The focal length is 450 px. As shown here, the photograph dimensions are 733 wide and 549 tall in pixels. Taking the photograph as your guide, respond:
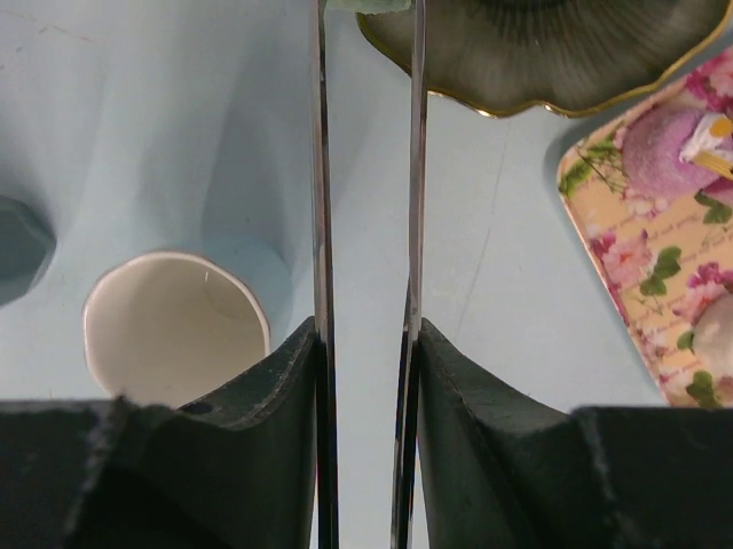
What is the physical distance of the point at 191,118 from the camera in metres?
0.276

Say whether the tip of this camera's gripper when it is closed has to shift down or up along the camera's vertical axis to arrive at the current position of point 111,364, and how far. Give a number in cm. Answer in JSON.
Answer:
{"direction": "down", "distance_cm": 2.2}

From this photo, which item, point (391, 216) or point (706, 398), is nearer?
point (391, 216)

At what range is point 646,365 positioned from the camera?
31.5cm

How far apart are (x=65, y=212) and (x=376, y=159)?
0.670 feet

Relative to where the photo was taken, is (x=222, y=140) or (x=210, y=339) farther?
(x=222, y=140)

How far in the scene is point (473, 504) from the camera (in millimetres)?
57

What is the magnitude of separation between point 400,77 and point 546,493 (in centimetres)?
27.6

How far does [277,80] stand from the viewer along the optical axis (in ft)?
0.892

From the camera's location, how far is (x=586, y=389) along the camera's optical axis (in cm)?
32.0

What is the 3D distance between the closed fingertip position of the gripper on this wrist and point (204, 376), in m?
0.123

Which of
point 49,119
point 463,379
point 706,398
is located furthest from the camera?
point 706,398

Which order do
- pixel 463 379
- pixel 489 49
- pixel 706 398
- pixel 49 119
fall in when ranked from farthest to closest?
pixel 706 398 → pixel 49 119 → pixel 489 49 → pixel 463 379

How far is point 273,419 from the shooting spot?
0.233 feet

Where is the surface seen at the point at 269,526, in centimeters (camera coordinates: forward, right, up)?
(6.6, -1.5, -3.7)

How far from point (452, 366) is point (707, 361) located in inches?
11.61

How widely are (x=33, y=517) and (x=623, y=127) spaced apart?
325 millimetres

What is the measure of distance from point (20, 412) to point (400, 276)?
269 mm

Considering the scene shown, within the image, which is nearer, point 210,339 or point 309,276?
point 210,339

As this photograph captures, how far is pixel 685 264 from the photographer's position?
0.296m

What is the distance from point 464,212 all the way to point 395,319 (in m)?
0.085

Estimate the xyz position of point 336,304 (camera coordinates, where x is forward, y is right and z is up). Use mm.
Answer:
(304, -24, -18)

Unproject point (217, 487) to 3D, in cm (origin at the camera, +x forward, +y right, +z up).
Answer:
(4.5, -1.6, -2.1)

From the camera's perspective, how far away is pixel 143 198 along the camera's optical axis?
28.7cm

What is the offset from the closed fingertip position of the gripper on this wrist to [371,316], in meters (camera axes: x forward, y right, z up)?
(0.156, 0.001, -0.009)

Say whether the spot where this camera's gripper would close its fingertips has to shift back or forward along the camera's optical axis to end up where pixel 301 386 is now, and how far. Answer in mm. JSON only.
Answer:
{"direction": "back", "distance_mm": 61}

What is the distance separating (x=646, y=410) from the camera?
35mm
